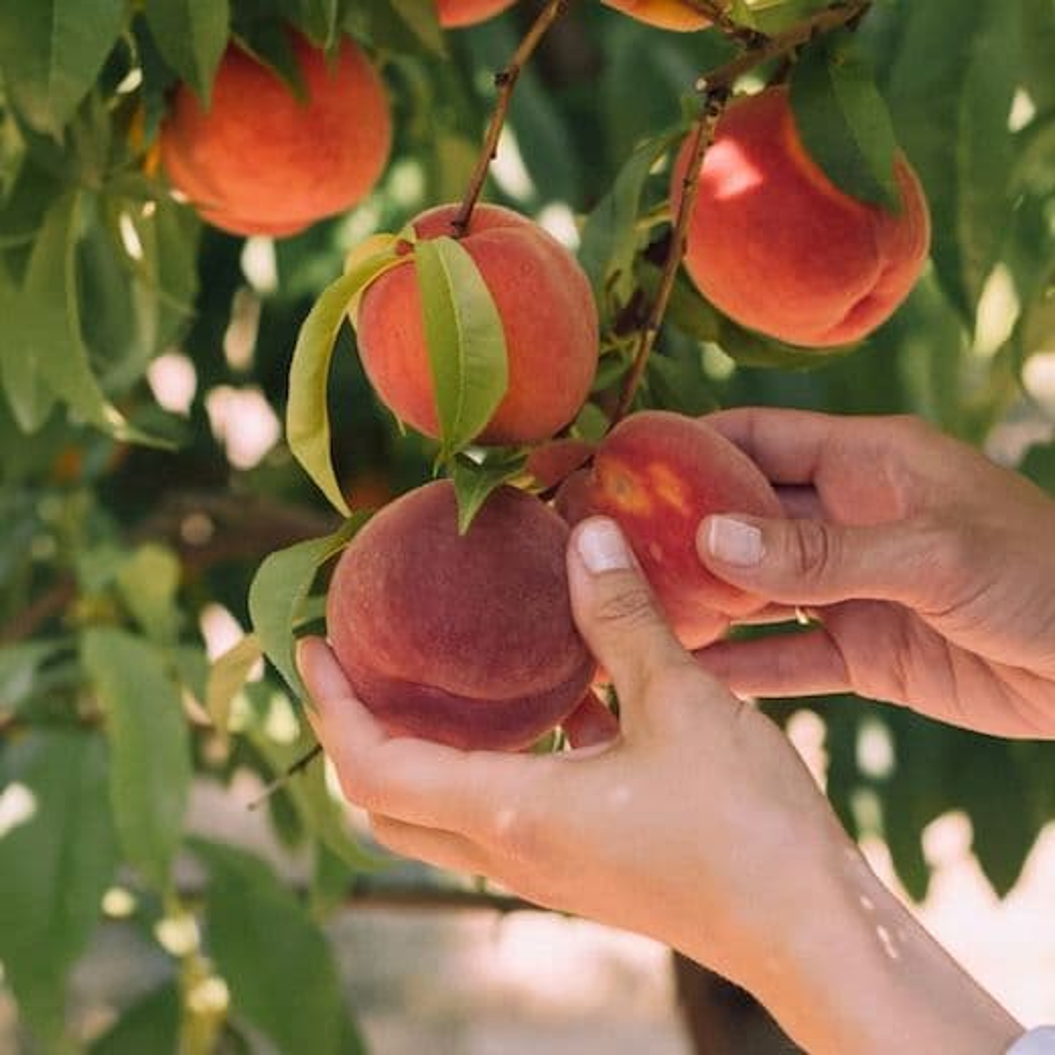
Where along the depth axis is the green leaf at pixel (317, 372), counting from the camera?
84.6 centimeters
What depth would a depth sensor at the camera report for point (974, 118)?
97.8 centimeters
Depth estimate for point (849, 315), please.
98.0 centimeters
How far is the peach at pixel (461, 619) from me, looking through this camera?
84.0 centimeters
